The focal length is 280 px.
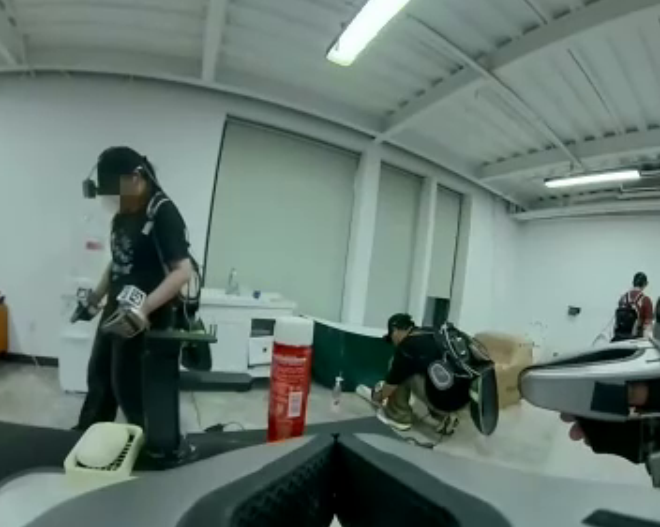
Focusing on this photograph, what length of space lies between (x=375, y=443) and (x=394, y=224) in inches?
141.89

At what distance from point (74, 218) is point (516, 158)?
4883mm

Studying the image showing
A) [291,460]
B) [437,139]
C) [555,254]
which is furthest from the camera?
[555,254]

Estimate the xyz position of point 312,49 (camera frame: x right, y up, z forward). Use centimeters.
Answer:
(-15.0, 180.8, 212.9)

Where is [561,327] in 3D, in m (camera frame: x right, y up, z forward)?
(3.548, -0.893, 3.542)

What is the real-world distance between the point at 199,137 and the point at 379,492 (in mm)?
3033

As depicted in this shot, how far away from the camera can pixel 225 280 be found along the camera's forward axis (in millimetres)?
2681

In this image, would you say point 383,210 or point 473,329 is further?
point 473,329

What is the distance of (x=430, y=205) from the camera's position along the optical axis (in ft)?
11.837

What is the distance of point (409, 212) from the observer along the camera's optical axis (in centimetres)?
365.8

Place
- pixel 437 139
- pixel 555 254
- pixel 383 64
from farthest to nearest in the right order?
pixel 555 254 → pixel 437 139 → pixel 383 64

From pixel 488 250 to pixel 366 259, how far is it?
225.5 cm

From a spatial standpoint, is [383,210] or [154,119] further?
[383,210]

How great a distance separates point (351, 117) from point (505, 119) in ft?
5.312

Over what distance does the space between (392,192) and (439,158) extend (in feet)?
2.512

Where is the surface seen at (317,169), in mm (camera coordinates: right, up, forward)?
(-136, 1057, 3140)

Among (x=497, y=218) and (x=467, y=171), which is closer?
(x=467, y=171)

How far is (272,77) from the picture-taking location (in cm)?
252.9

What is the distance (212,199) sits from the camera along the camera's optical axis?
263.0 cm

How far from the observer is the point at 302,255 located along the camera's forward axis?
3059mm

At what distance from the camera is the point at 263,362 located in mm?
2218

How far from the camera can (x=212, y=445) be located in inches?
14.54

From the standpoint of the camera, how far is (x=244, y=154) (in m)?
2.781
